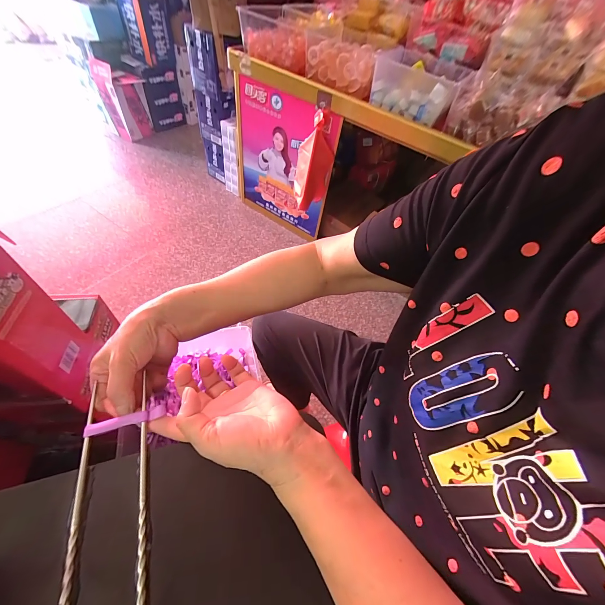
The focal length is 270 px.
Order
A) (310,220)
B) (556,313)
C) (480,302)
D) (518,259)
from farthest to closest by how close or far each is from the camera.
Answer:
(310,220)
(480,302)
(518,259)
(556,313)

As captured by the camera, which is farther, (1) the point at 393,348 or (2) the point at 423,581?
(1) the point at 393,348

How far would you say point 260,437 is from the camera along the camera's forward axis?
0.718ft

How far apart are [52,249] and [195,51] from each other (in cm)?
133.5

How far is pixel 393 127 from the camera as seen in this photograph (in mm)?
1060

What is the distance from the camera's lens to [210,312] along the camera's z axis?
326 millimetres

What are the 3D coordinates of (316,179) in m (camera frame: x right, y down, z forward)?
(0.068, -0.588, 1.308)

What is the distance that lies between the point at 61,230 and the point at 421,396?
1988mm

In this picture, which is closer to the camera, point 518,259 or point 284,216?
point 518,259

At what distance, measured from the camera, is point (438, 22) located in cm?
115.1

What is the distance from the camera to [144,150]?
2244 millimetres

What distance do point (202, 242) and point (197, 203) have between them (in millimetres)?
439

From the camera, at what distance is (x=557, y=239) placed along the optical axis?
17.3 cm

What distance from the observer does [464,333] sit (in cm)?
23.3

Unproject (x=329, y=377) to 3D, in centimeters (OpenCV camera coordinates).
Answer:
(5.5, 15.0, 55.2)

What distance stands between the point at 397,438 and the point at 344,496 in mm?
139

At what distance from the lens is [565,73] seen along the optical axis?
100.7 centimetres

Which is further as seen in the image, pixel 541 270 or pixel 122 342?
pixel 122 342

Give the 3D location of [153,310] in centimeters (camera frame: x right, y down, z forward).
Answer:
(-16.1, 0.9, 29.6)

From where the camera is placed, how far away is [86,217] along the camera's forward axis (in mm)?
1595

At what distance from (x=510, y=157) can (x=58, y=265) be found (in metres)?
1.772

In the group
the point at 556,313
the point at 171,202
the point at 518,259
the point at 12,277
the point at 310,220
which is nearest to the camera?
the point at 556,313

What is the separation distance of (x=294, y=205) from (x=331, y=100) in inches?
21.89
